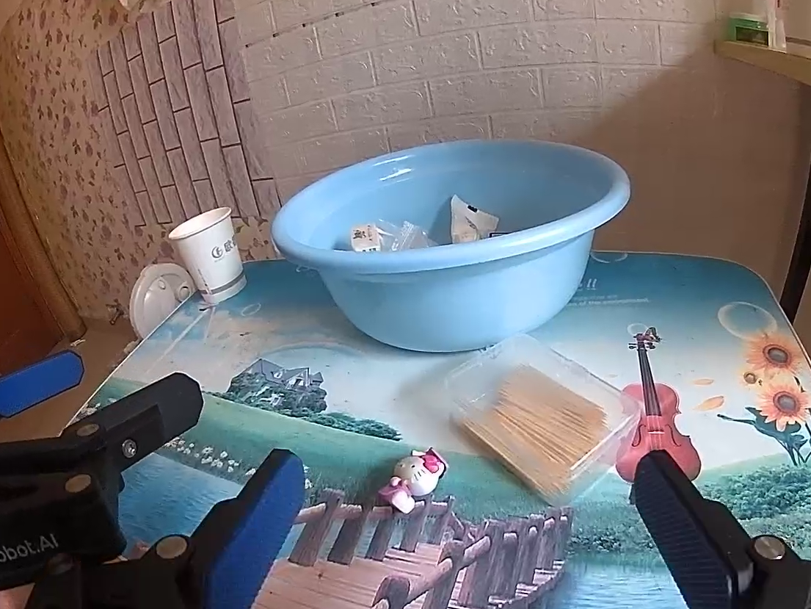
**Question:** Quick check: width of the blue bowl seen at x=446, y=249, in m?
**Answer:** Around 0.161 meters

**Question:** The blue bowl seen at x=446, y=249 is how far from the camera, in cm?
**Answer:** Around 21.1 centimeters

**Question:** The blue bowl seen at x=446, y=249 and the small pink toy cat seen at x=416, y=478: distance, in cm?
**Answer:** Around 10.8 centimeters

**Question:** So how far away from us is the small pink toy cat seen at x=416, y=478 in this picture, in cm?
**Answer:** Around 19.9 centimeters

